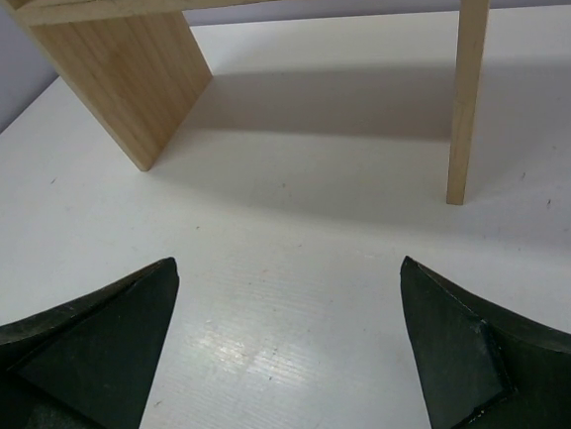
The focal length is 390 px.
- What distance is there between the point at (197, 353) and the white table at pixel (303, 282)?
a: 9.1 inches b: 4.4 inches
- b: 4.4 inches
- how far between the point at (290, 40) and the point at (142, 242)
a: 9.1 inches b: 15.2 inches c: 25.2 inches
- b: 15.2 inches
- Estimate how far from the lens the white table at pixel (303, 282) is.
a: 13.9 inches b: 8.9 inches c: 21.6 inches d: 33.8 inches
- a: 13.9 inches
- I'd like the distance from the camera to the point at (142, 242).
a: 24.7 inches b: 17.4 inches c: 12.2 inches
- b: 17.4 inches
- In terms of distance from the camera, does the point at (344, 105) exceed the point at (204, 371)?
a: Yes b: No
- a: Yes
